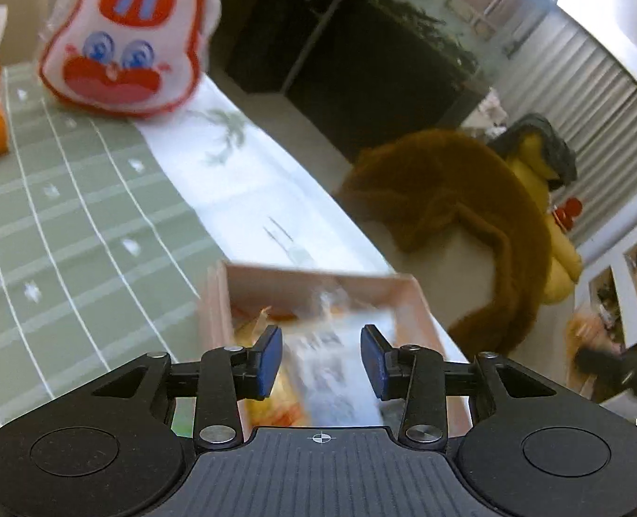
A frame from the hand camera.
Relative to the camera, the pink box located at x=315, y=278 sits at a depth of 27.8 cm.
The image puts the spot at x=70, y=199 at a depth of 26.1 cm.
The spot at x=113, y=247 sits 26.2 cm from the camera.
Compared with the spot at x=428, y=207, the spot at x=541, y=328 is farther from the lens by 162.1 cm.
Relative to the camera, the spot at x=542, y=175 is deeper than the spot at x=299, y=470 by 169.2 cm.
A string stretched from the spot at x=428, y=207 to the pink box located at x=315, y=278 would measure 45.6 cm.
